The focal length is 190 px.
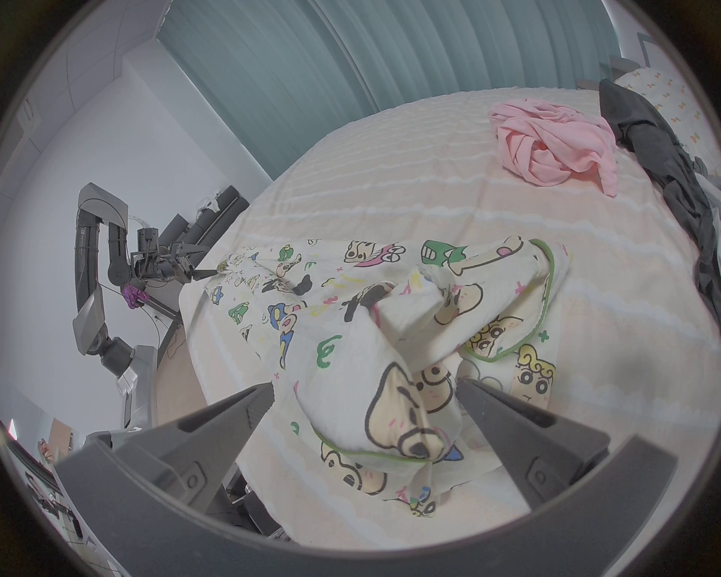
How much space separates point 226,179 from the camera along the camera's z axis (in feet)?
5.776

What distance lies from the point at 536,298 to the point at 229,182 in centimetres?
262.3

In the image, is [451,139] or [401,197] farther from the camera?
[451,139]

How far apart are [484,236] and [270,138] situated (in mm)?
2277

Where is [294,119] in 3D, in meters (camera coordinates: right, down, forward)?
(-0.569, -1.477, 1.313)

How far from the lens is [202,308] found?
0.422m

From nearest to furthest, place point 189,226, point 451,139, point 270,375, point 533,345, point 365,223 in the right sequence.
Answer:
point 533,345, point 270,375, point 365,223, point 451,139, point 189,226

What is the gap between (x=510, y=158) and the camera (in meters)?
0.178

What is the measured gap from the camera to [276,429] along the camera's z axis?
0.158m

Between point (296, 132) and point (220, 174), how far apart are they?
1036mm

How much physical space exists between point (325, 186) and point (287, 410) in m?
0.484

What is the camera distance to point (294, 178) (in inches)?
27.75

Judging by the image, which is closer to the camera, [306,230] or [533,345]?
[533,345]

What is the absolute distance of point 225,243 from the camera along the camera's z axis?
2.187 feet

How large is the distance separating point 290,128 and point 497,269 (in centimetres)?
208.2

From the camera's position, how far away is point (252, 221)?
24.46 inches

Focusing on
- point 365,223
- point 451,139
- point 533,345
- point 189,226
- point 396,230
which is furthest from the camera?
point 189,226

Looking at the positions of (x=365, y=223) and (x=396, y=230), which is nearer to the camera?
(x=396, y=230)

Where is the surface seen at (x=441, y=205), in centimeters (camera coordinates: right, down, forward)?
(10.4, -10.6, 22.6)

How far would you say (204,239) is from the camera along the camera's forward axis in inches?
66.54

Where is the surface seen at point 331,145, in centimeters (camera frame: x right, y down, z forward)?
(-14.2, -70.5, 82.3)

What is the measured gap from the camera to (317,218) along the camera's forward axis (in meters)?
0.364

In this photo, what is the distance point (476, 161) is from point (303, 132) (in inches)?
71.32
